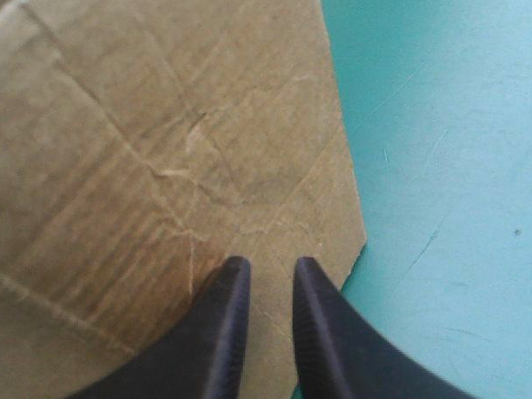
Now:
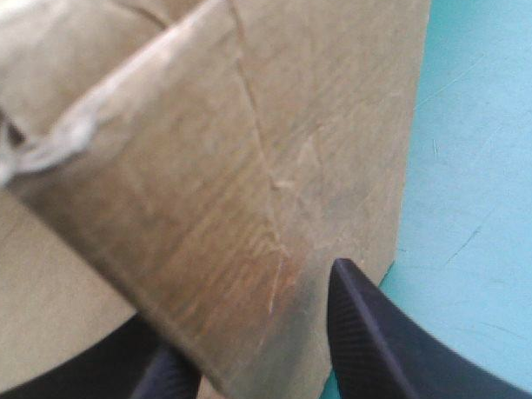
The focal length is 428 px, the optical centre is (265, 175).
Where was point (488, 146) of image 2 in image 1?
[437, 150]
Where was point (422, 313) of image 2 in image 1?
[389, 327]
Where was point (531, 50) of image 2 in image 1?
[469, 51]
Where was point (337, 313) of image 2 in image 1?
on the gripper
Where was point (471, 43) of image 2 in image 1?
[411, 50]
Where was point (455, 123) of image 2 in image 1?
[403, 131]
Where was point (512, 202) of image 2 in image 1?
[465, 203]
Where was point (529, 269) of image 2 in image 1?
[488, 268]
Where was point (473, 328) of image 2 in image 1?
[439, 336]
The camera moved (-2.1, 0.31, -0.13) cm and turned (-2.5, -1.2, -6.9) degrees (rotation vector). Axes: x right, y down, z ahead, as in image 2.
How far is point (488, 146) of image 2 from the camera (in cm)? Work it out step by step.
Same point in image 1: (437, 150)
Lens distortion: small
Corrected for the turn = (437, 150) rotated by (2.5, 1.2, 6.9) degrees = (451, 153)
Parallax in x = 451 - 488 = -37 px
Pixels from centre = 451 - 265 = 186 px
Depth = (focal length × move right - pixels from centre × move ahead) / parallax = (428 × (-2.1) - 186 × (-0.13)) / (-37) = (-898.8 - (-24.18)) / (-37) = -874.62 / (-37) = 23.6 cm
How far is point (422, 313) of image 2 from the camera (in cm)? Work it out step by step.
Same point in image 1: (389, 327)
Lens distortion: small
Corrected for the turn = (389, 327) rotated by (2.5, 1.2, 6.9) degrees = (379, 321)
Parallax in x = 379 - 422 = -43 px
Pixels from centre = 379 - 265 = 114 px
Depth = (focal length × move right - pixels from centre × move ahead) / parallax = (428 × (-2.1) - 114 × (-0.13)) / (-43) = (-898.8 - (-14.82)) / (-43) = -883.98 / (-43) = 20.6 cm
